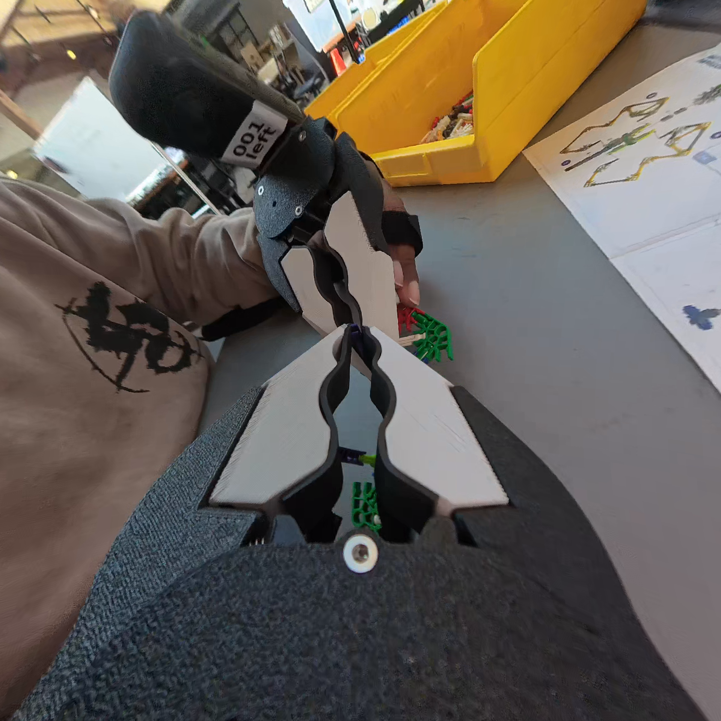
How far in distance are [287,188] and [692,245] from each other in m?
0.235

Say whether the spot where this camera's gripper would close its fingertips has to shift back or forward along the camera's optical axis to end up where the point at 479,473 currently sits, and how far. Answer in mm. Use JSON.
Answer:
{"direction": "back", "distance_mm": 83}

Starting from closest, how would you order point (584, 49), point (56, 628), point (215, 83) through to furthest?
point (215, 83) < point (56, 628) < point (584, 49)

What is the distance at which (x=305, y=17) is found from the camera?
6.721 ft

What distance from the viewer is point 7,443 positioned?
0.226 meters

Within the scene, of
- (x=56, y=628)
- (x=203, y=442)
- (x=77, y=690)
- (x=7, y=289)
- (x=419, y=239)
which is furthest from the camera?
(x=7, y=289)

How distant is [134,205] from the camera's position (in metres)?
2.784

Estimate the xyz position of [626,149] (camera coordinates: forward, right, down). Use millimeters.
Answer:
(233, 206, -163)

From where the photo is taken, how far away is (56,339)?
0.905 feet

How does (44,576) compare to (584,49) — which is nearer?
(44,576)

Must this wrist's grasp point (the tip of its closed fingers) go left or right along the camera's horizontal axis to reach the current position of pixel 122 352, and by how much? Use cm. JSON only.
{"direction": "left", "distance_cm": 24.8}

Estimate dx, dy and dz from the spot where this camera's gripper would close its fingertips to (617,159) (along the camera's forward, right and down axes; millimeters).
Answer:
(80, 198, -141)

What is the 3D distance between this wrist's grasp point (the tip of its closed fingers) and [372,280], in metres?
0.029

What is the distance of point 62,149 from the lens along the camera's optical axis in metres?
2.420

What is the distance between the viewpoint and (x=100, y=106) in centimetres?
220.9

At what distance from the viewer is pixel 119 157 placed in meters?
2.464

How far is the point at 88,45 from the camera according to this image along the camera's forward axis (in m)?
4.779

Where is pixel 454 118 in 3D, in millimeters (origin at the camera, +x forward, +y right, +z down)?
(423, 132, -339)

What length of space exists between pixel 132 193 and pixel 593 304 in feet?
12.009

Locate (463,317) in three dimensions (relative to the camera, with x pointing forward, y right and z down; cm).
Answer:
(22.7, 7.7, -3.2)

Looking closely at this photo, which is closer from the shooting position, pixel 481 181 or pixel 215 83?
pixel 215 83

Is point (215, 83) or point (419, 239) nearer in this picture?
point (215, 83)

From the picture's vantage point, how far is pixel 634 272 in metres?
0.177

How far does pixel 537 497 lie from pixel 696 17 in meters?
0.488

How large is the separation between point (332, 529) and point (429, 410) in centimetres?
13.4

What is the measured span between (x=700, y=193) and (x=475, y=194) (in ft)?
0.550

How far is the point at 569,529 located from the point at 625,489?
101mm
